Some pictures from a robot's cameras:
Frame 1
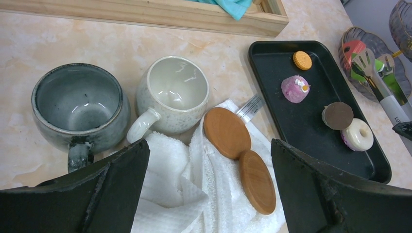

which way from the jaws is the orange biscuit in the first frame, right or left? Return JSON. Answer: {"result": "right"}
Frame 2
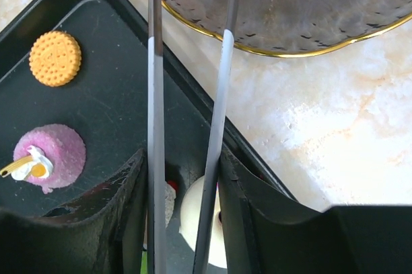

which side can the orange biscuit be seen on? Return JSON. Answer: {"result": "left"}
